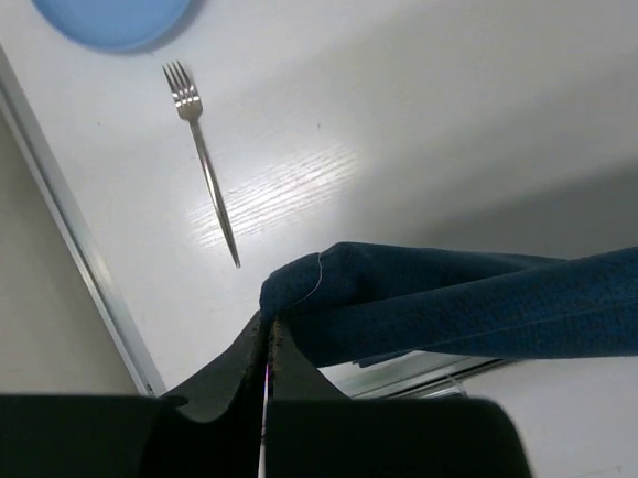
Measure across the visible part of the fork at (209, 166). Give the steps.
Real size: about 19.7 cm
Opposite edges: (174, 61), (234, 238)
Size in pixels = sqrt((234 - 174)^2 + (238 - 61)^2) = 187 px
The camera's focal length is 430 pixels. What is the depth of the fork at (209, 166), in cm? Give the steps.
Distance from the camera = focal length * real size / size in pixels = 430 * 19.7 / 187 = 45.3 cm
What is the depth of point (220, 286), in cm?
49.5
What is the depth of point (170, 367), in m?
0.521
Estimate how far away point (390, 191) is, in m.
0.451
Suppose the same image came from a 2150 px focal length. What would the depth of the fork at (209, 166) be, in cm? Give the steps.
Distance from the camera = focal length * real size / size in pixels = 2150 * 19.7 / 187 = 226.5 cm
